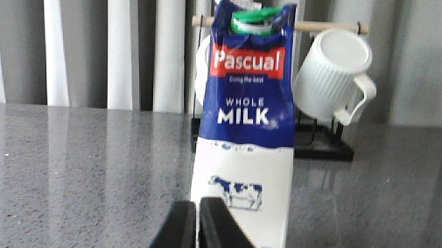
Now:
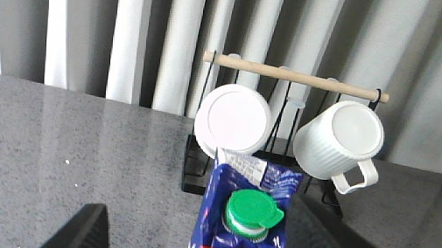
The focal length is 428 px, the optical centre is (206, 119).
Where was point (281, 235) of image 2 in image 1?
[285, 27]
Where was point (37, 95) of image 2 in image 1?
[42, 111]
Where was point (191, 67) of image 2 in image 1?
[183, 60]
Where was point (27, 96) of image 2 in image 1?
[32, 112]
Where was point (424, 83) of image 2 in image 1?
[400, 38]
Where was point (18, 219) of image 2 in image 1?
[37, 178]
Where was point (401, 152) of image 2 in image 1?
[398, 112]
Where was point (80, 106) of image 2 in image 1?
[83, 114]
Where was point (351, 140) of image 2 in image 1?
[342, 59]
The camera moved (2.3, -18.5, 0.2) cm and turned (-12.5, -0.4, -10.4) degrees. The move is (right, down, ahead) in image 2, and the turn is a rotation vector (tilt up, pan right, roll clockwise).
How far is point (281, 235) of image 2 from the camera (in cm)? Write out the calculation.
Same point in image 1: (285, 27)
Lens distortion: small
Without the rotation = (285, 27) rotated by (12.5, 0.4, 10.4) degrees = (319, -59)
Parallax in y = -59 − 235 = -294 px
Pixels from centre = -59 − 119 = -178 px
Depth = (focal length × move down − pixels from centre × move ahead) ÷ parallax = (428 × (-18.5) − (-178) × 0.2) ÷ (-294) = (-7918 − (-35.6)) ÷ (-294) = -7882.4 ÷ (-294) = 26.8 cm
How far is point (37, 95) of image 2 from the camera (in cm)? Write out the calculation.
Same point in image 1: (42, 111)
Lens distortion: small
Without the rotation = (42, 111) rotated by (12.5, 0.4, 10.4) degrees = (52, -14)
Parallax in y = -14 − 95 = -109 px
Pixels from centre = -14 − 119 = -133 px
Depth = (focal length × move down − pixels from centre × move ahead) ÷ parallax = (428 × (-18.5) − (-133) × 0.2) ÷ (-109) = (-7918 − (-26.6)) ÷ (-109) = -7891.4 ÷ (-109) = 72.4 cm
